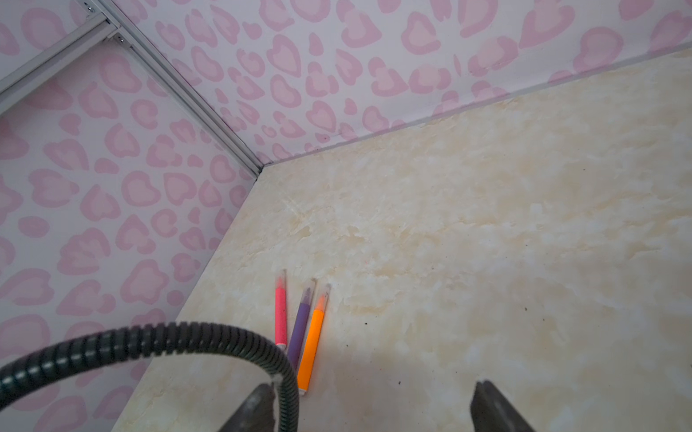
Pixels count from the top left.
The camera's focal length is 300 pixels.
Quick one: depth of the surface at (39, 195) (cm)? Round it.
about 57cm
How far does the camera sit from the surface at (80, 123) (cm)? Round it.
about 62cm
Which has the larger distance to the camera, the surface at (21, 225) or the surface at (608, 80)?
the surface at (21, 225)
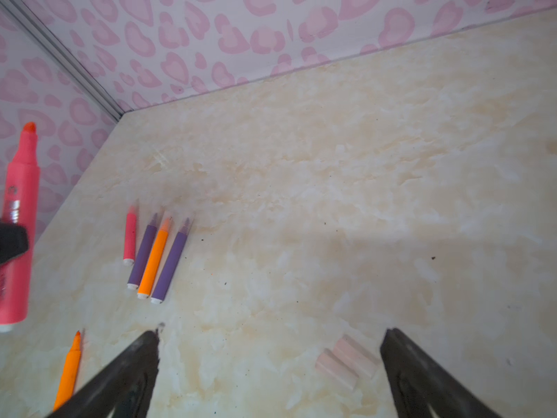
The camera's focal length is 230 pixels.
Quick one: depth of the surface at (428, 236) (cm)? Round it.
about 25cm
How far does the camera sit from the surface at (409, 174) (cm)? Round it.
about 29cm
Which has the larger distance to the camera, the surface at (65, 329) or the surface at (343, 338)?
the surface at (65, 329)
